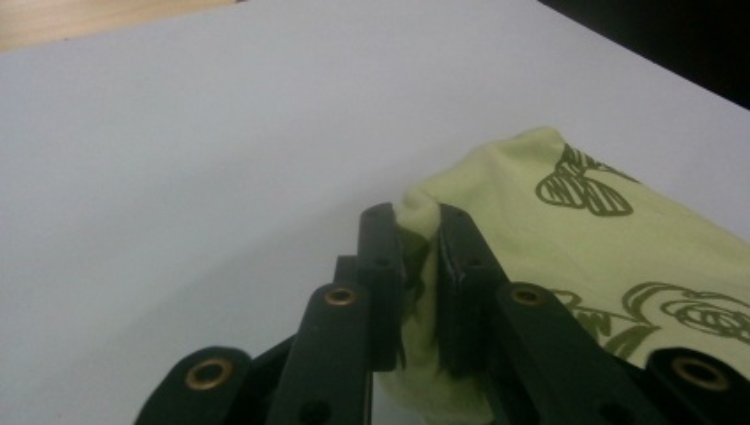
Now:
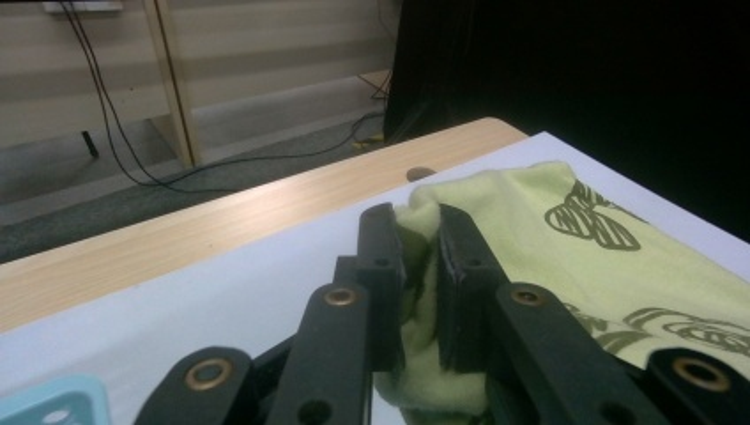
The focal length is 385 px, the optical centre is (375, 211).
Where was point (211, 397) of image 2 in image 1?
on the gripper
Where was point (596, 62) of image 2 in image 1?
out of view
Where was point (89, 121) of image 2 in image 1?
out of view
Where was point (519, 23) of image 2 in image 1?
out of view
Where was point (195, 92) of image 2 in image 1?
out of view
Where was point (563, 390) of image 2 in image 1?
on the gripper
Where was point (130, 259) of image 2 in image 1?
out of view
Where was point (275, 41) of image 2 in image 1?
out of view
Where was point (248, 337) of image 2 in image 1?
out of view
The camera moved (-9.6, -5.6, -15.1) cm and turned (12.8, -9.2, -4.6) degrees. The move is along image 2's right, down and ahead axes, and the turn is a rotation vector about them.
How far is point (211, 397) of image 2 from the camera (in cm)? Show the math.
In image 1: it moves with the camera, so can't triangulate
Depth ≈ 5.1 cm
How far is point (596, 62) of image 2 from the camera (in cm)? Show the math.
In image 1: out of view, so can't triangulate
Depth ≈ 97.6 cm
